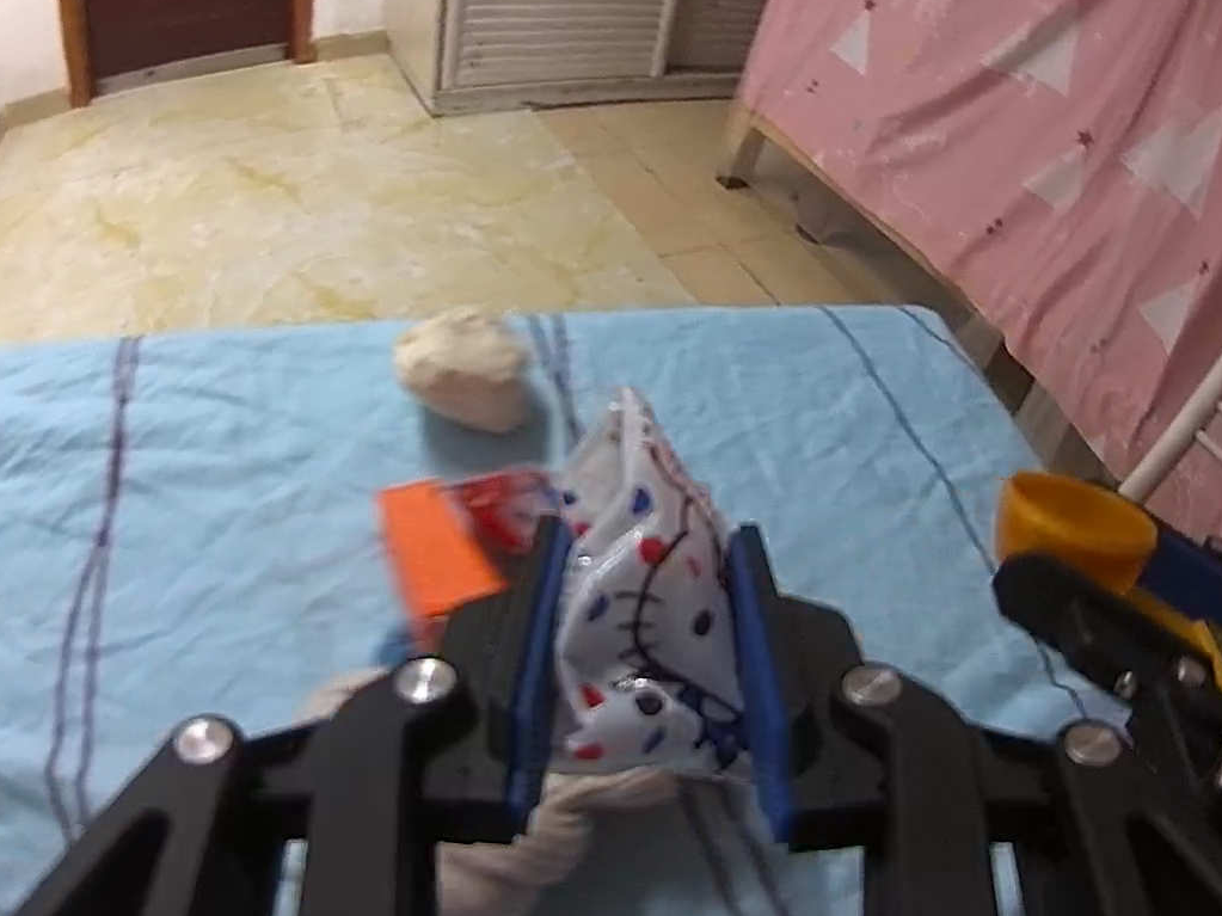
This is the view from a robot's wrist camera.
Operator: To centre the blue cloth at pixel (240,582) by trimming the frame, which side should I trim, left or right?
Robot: right
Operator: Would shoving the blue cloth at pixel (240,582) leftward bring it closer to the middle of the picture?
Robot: no
